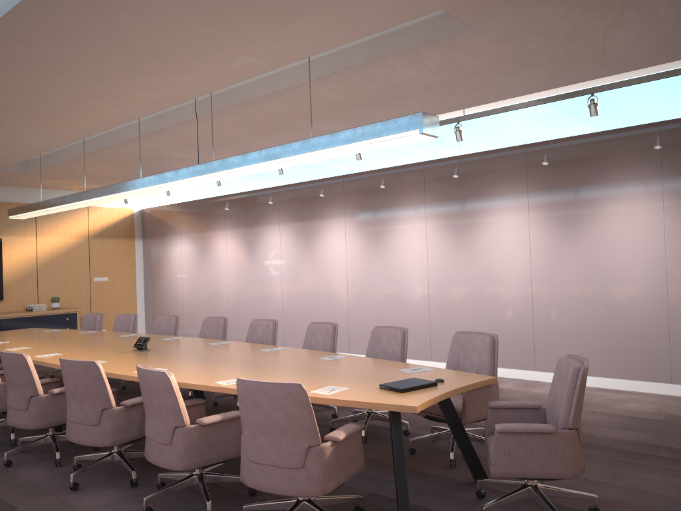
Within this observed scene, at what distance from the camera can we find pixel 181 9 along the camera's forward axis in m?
3.44

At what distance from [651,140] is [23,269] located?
11.2 metres

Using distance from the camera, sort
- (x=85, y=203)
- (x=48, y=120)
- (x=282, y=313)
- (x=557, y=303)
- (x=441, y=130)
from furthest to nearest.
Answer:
(x=282, y=313)
(x=441, y=130)
(x=557, y=303)
(x=85, y=203)
(x=48, y=120)

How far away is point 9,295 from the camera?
11.5 meters

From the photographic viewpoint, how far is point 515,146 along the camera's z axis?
768cm

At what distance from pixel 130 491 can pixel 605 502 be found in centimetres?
325

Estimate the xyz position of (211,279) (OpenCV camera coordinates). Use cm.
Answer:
(-262, 49, 1200)

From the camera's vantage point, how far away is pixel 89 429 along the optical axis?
14.1ft

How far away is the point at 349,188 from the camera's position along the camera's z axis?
31.3ft

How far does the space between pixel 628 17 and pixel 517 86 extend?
1.45 m

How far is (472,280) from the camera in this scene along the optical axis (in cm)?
812

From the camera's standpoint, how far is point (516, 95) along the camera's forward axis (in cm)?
551

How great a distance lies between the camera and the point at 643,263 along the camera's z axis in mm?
6695

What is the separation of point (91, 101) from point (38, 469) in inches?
124

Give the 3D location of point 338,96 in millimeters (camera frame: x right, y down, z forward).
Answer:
(-15, -1438, 5345)

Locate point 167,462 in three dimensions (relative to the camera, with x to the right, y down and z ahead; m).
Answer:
(-1.09, 1.30, 3.72)

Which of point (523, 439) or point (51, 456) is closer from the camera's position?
point (523, 439)

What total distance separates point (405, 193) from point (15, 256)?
7.95 m

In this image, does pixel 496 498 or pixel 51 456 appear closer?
pixel 496 498

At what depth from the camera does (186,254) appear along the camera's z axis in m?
12.6

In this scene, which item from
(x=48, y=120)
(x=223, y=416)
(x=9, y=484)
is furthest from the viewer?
(x=48, y=120)

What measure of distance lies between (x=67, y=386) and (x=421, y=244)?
17.9 feet
